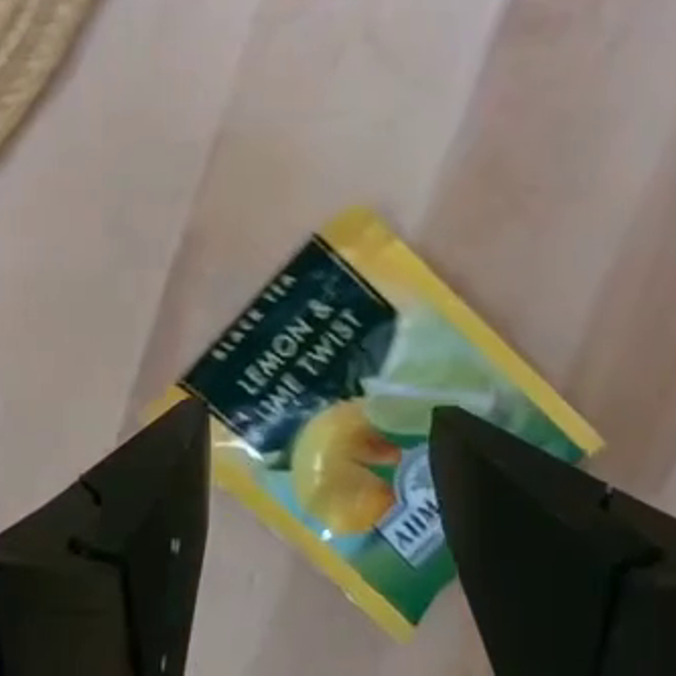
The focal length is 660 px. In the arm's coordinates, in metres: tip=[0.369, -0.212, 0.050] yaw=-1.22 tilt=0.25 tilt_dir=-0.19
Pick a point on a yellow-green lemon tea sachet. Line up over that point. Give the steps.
Yellow-green lemon tea sachet: at (396, 402)
Going straight down, the gripper lands at: (297, 386)
Offset right in the image: about 0.021 m
Offset up in the image: about -0.003 m
Image right, in the arm's axes = (cos(yaw), sin(yaw)) = (cos(-1.22), sin(-1.22)) = (0.344, -0.939)
Image up, in the arm's axes = (-sin(yaw), cos(yaw)) = (0.939, 0.344)
Move = offset right * image right + offset up * image up = 0.021 * (0.344, -0.939) + (-0.003) * (0.939, 0.344) = (0.004, -0.021) m
Target = tip + move = (0.369, -0.212) + (0.004, -0.021) = (0.373, -0.233) m
Distance to move = sqrt(0.004^2 + (-0.021)^2) = 0.021 m
Already lined up (within 0.02 m)? 0.021 >= 0.02, so no
